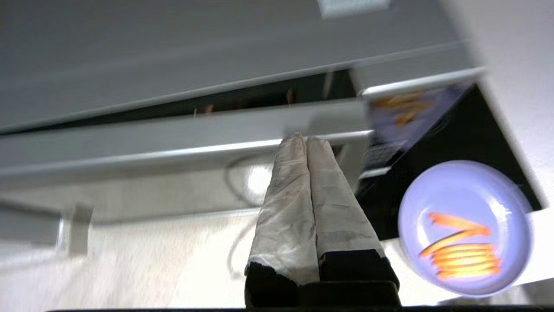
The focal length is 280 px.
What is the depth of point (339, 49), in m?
0.25
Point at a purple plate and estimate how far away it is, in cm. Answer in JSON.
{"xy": [460, 189], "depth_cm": 45.8}
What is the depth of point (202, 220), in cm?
48.8
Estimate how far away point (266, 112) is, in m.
0.23
